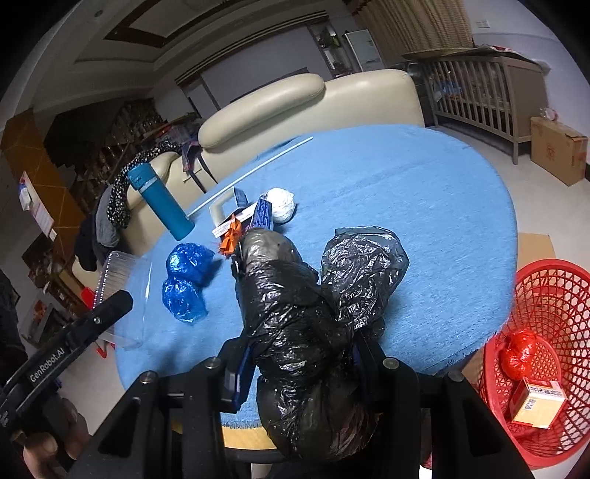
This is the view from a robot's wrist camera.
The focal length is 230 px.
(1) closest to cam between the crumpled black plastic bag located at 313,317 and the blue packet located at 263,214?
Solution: the crumpled black plastic bag
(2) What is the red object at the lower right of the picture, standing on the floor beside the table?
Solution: A plastic basket
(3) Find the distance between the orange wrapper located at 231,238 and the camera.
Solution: 33.4 cm
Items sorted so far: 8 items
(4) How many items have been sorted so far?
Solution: 8 items
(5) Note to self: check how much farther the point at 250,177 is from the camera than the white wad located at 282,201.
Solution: 30.2 cm
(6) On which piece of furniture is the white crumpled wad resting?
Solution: Table
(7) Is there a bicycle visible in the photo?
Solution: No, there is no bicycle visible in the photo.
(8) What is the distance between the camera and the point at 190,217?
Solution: 63.5 cm
